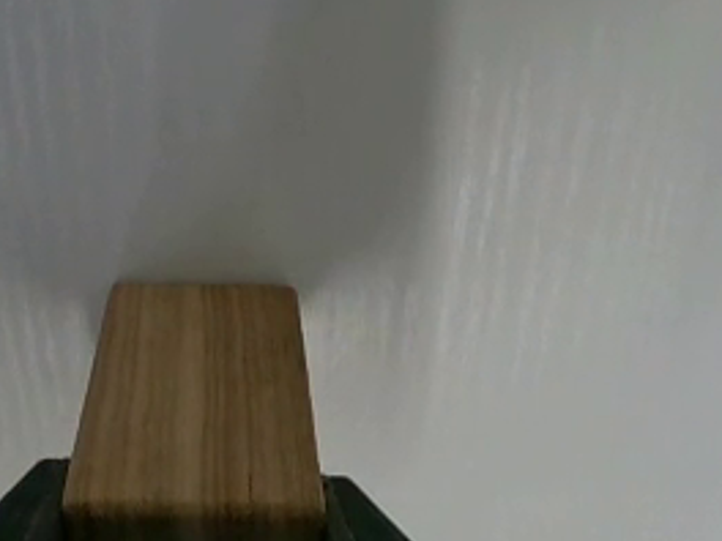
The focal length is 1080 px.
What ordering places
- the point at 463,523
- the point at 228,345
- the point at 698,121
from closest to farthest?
1. the point at 228,345
2. the point at 698,121
3. the point at 463,523

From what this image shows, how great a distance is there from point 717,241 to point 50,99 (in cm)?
10.7

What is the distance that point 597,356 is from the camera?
18.7 centimetres

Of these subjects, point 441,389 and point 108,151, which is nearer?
point 108,151

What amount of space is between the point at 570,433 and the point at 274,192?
0.070 meters

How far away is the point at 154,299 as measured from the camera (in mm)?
163

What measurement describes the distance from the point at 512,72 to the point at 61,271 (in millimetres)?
74

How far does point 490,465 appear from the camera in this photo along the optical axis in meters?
0.194

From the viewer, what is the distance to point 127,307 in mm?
160

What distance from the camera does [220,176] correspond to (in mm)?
163

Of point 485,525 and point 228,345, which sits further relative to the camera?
point 485,525

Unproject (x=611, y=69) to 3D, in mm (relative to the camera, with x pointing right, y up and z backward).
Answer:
(36, 29, -165)

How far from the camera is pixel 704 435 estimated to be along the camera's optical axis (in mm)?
198

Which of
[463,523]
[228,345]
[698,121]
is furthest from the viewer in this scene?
[463,523]

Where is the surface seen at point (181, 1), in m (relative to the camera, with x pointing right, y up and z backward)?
(-0.025, 0.037, -0.150)

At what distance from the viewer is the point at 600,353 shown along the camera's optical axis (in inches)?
7.35

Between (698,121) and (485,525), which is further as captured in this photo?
(485,525)

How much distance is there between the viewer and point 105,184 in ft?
0.525

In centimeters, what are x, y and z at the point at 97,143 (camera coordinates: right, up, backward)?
(-3.9, 1.9, -15.7)

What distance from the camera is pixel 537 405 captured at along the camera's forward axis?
190 mm

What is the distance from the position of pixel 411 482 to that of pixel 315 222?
0.177ft

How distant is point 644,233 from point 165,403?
3.30 inches
